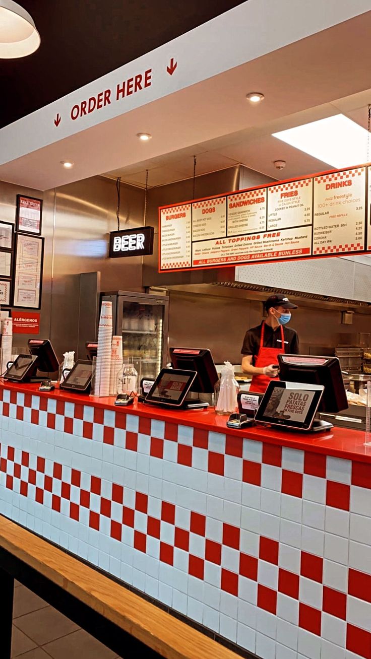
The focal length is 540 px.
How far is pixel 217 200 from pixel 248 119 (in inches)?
48.9

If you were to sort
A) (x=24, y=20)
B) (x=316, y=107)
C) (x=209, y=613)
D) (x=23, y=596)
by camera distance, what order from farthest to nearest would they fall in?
(x=316, y=107)
(x=23, y=596)
(x=24, y=20)
(x=209, y=613)

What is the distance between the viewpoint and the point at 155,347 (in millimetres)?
5711

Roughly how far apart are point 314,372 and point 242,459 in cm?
41

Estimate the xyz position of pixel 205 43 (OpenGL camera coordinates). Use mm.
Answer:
(104, 1463, -2740)

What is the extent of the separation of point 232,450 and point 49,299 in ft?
12.5

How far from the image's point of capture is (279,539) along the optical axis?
1752mm

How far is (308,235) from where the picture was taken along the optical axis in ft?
12.3

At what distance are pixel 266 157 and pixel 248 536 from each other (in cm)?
363

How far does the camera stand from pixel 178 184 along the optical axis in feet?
18.9

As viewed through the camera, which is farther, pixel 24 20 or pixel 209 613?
pixel 24 20

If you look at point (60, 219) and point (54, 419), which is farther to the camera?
point (60, 219)

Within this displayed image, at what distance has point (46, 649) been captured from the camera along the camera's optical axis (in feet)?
8.28

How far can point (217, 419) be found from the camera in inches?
83.2

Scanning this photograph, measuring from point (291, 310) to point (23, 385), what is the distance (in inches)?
173

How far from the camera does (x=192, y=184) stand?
18.2ft

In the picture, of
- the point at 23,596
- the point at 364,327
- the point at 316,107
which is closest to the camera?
the point at 23,596

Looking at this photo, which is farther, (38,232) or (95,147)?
(38,232)

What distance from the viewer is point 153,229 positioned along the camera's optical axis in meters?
5.41

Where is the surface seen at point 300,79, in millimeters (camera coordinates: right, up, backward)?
(565, 1231, -2641)

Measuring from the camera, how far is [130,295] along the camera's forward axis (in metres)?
5.33

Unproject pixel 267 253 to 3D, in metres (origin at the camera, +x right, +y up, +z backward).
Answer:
(0.61, 0.57, -3.98)

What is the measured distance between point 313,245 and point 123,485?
2.21 metres
